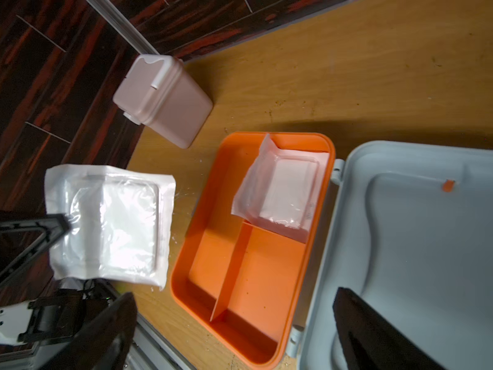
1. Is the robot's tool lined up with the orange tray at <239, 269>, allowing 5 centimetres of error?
No.
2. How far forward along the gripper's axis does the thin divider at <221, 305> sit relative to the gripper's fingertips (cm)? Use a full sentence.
The gripper's remaining advance to be level with the thin divider at <221, 305> is 8.5 centimetres.
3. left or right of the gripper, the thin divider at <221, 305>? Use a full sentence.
For alignment with the thin divider at <221, 305>, the direction of travel is left.
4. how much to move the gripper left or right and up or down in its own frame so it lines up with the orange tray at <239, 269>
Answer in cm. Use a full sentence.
In the end effector's frame, pointing the fingers straight at the orange tray at <239, 269> calls for a shift of 0.7 centimetres right and 10.3 centimetres down.
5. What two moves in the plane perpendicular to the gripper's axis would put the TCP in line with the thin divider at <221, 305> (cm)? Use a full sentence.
The in-plane displacement from the gripper axis to the thin divider at <221, 305> amounts to 1.3 centimetres left and 12.5 centimetres down.
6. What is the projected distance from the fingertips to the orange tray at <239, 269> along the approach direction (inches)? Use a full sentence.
The approach-axis offset between the TCP and the orange tray at <239, 269> is 4.4 inches.
